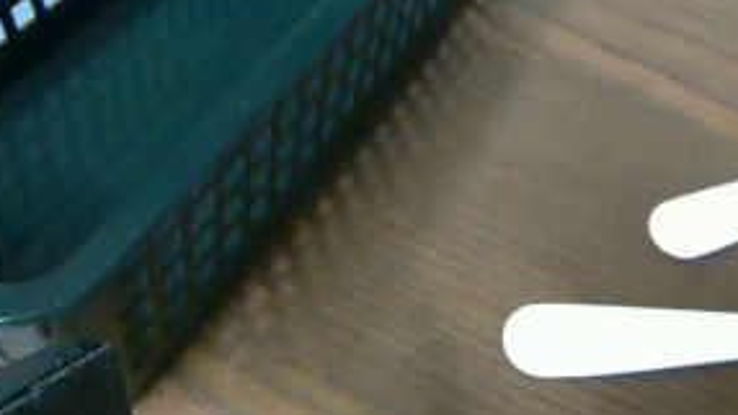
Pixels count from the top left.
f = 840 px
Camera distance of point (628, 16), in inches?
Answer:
around 13.3 in
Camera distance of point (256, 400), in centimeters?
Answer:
around 23.8 cm
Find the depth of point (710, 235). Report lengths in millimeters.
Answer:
around 273 mm
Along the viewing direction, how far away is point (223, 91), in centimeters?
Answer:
around 30.0 cm
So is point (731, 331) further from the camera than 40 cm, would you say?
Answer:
nope
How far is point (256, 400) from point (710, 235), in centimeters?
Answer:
around 15.4 cm
